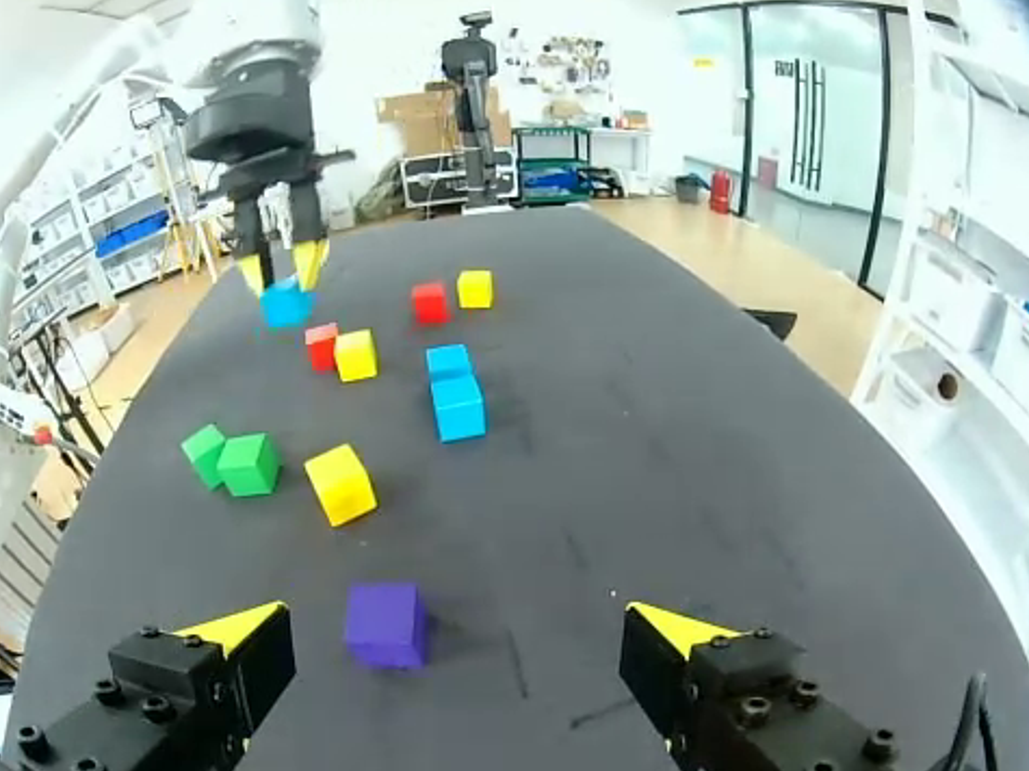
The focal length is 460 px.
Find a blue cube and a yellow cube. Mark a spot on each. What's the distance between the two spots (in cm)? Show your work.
Blue cube: pixel (462, 421), depth ≈ 29.8 cm
Yellow cube: pixel (336, 475), depth ≈ 24.8 cm
Gap across the image ≈ 7.7 cm
Depth gap = 29.8 - 24.8 = 5.0 cm
Straight-line distance = sqrt(gap across the image^2 + depth gap^2) = sqrt(7.7^2 + 5.0^2) = 9.2 cm
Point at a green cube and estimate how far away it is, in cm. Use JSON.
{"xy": [250, 464], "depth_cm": 26.4}
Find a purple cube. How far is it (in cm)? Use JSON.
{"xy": [384, 626], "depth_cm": 17.8}
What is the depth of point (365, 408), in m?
0.34
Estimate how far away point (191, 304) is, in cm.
280.5
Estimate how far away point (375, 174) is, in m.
3.74
